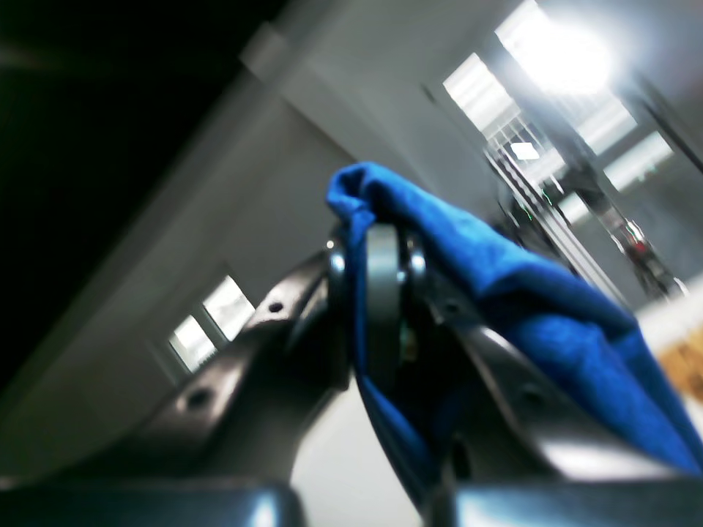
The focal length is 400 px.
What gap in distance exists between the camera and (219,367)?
69 millimetres

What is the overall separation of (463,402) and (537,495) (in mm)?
34

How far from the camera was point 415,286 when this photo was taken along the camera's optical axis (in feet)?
0.300

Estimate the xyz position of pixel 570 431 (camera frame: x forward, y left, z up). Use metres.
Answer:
(0.054, -0.031, -0.024)

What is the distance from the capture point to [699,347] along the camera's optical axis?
0.755 metres

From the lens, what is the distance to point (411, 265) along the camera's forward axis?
96mm

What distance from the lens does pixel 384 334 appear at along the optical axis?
0.094 meters

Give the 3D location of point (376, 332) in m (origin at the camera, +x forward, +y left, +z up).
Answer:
(0.094, -0.006, -0.016)

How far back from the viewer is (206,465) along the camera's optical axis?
5.3cm

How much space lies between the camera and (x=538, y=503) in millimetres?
37

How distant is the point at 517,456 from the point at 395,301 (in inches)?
1.77

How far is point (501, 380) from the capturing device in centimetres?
6.3

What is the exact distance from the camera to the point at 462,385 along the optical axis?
0.073 metres

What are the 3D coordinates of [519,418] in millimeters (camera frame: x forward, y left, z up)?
(56, -24, -22)
